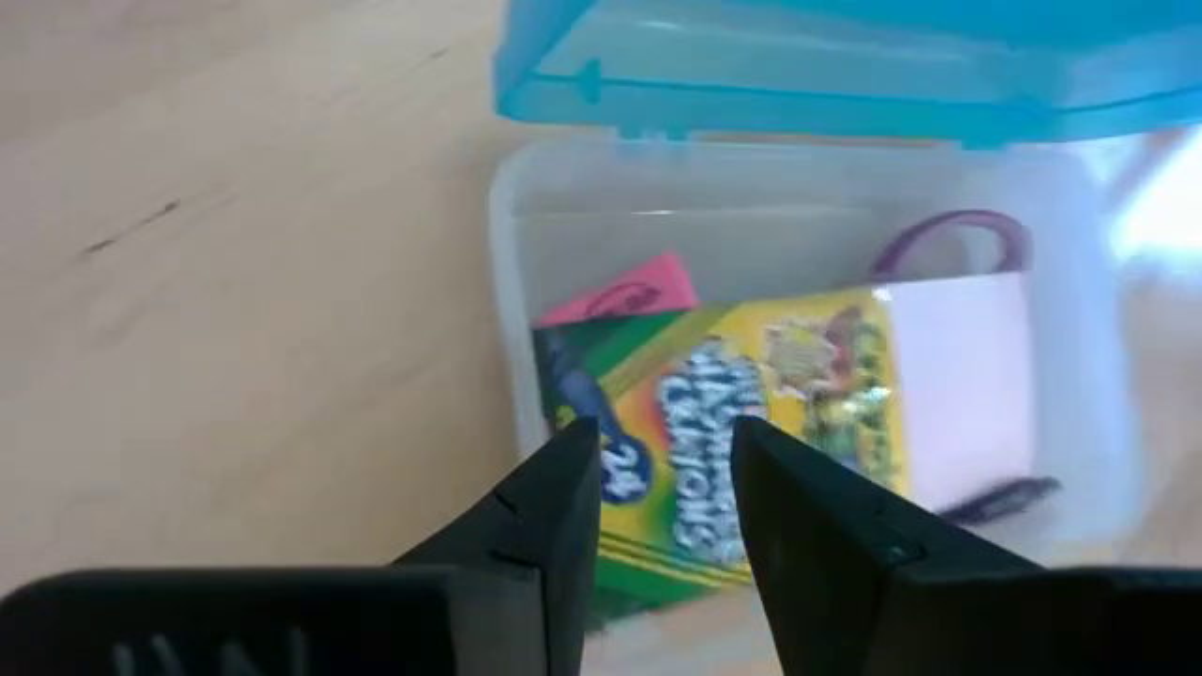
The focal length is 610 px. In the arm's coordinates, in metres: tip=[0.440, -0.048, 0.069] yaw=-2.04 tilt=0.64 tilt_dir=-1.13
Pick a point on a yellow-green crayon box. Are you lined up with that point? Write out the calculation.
Yellow-green crayon box: pixel (705, 442)
Spot straight below the gripper: (540, 444)
Offset right in the image ≈ 0.034 m
Offset up in the image ≈ 0.000 m
Image right, in the arm's axes = (cos(yaw), sin(yaw)) = (cos(-2.04), sin(-2.04)) = (-0.452, -0.892)
Image up, in the arm's axes = (-sin(yaw), cos(yaw)) = (0.892, -0.452)
Move = offset right × image right + offset up × image up = 0.034 × (-0.452, -0.892) + 0.000 × (0.892, -0.452) = (-0.015, -0.030) m
Goal = tip + move = (0.440, -0.048) + (-0.015, -0.030) = (0.425, -0.078) m
Distance to move = √((-0.015)² + (-0.030)²) = 0.034 m
Lined up (within 0.02 m)? 0.034 ≥ 0.02, so no
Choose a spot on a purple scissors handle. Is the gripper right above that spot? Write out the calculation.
Purple scissors handle: pixel (958, 239)
Spot straight below the gripper: (540, 444)
Offset right in the image ≈ 0.163 m
Offset up in the image ≈ 0.076 m
Image right, in the arm's axes = (cos(yaw), sin(yaw)) = (cos(-2.04), sin(-2.04)) = (-0.452, -0.892)
Image up, in the arm's axes = (-sin(yaw), cos(yaw)) = (0.892, -0.452)
Move = offset right × image right + offset up × image up = 0.163 × (-0.452, -0.892) + 0.076 × (0.892, -0.452) = (-0.006, -0.180) m
Goal = tip + move = (0.440, -0.048) + (-0.006, -0.180) = (0.434, -0.228) m
Distance to move = √((-0.006)² + (-0.180)²) = 0.180 m
Lined up (within 0.02 m)? 0.180 ≥ 0.02, so no
